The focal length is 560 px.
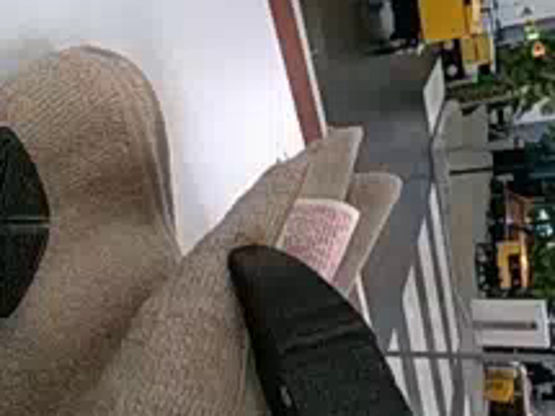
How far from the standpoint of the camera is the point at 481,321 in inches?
295.84

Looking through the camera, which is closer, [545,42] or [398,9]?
[398,9]

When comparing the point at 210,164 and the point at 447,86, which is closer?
the point at 210,164

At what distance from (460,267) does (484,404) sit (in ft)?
7.335

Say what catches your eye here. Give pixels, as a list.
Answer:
- small pale label (318, 233)

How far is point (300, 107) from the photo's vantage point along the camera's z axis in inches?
117.28

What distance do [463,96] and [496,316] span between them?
315.2 centimetres

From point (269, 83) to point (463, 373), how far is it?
7.455 meters

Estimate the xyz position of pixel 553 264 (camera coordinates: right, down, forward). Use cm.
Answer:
(472.3, 98.4, 992.6)

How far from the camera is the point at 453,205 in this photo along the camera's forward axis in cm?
732.4

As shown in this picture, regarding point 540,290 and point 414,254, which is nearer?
point 414,254

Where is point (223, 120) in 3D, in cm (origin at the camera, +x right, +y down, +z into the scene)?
(-3.6, -5.8, 36.9)

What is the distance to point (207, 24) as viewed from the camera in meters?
0.362

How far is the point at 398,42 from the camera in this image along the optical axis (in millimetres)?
4663

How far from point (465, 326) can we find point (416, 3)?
4.365 m

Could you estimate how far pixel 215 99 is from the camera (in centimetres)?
36.4

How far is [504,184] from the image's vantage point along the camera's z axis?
13175 millimetres

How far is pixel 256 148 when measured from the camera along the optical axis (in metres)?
0.409
